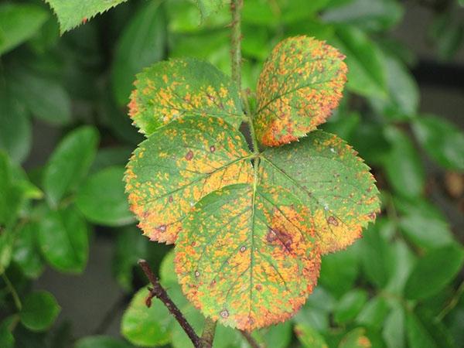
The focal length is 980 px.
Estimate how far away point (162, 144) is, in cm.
30.9
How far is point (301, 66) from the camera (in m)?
0.319
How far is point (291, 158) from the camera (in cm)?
31.5
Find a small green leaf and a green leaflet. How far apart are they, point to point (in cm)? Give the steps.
Small green leaf: pixel (182, 171), depth ≈ 30.8 cm
Green leaflet: pixel (247, 255), depth ≈ 29.4 cm
Offset in the image plane ≈ 3.2 cm
Depth offset = 30.8 − 29.4 = 1.4 cm
Total distance = √(offset in the image plane² + depth offset²) = √(3.2² + 1.4²) = 3.5 cm
